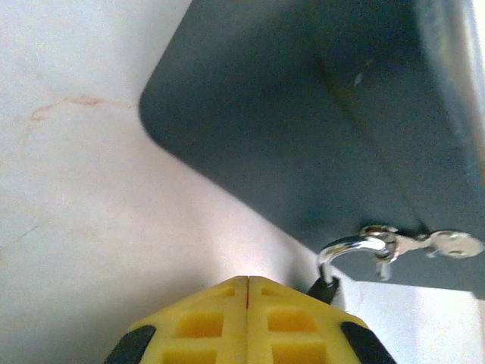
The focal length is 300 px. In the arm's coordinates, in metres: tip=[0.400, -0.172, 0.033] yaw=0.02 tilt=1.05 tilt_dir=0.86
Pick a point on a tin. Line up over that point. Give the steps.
Tin: pixel (303, 129)
Spot straight below the gripper: (216, 287)
Offset right in the image ≈ -0.019 m, ignoring height (the point only appears right of the landing spot because of the viewpoint)
Offset up in the image ≈ 0.038 m
Image right, in the arm's axes = (cos(yaw), sin(yaw)) = (cos(0.02), sin(0.02)) = (1.000, 0.020)
Image up, in the arm's axes = (-sin(yaw), cos(yaw)) = (-0.020, 1.000)
Move = offset right × image right + offset up × image up = -0.019 × (1.000, 0.020) + 0.038 × (-0.020, 1.000) = (-0.020, 0.038) m
Target = tip + move = (0.400, -0.172) + (-0.020, 0.038) = (0.380, -0.134) m
Distance to move = √((-0.020)² + 0.038²) = 0.043 m
Already lined up (within 0.02 m)? 0.043 ≥ 0.02, so no
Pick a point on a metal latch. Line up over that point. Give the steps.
Metal latch: pixel (456, 244)
Spot straight below the gripper: (216, 287)
Offset right in the image ≈ 0.050 m
Offset up in the image ≈ 0.013 m
Image right, in the arm's axes = (cos(yaw), sin(yaw)) = (cos(0.02), sin(0.02)) = (1.000, 0.020)
Image up, in the arm's axes = (-sin(yaw), cos(yaw)) = (-0.020, 1.000)
Move = offset right × image right + offset up × image up = 0.050 × (1.000, 0.020) + 0.013 × (-0.020, 1.000) = (0.050, 0.014) m
Target = tip + move = (0.400, -0.172) + (0.050, 0.014) = (0.450, -0.158) m
Distance to move = √(0.050² + 0.014²) = 0.052 m
Already lined up (within 0.02 m)? 0.052 ≥ 0.02, so no
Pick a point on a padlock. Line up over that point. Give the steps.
Padlock: pixel (326, 288)
Spot straight below the gripper: (216, 287)
Offset right in the image ≈ 0.043 m
Offset up in the image ≈ -0.003 m
Image right, in the arm's axes = (cos(yaw), sin(yaw)) = (cos(0.02), sin(0.02)) = (1.000, 0.020)
Image up, in the arm's axes = (-sin(yaw), cos(yaw)) = (-0.020, 1.000)
Move = offset right × image right + offset up × image up = 0.043 × (1.000, 0.020) + (-0.003) × (-0.020, 1.000) = (0.043, -0.002) m
Target = tip + move = (0.400, -0.172) + (0.043, -0.002) = (0.443, -0.174) m
Distance to move = √(0.043² + (-0.002)²) = 0.043 m
Already lined up (within 0.02 m)? 0.043 ≥ 0.02, so no
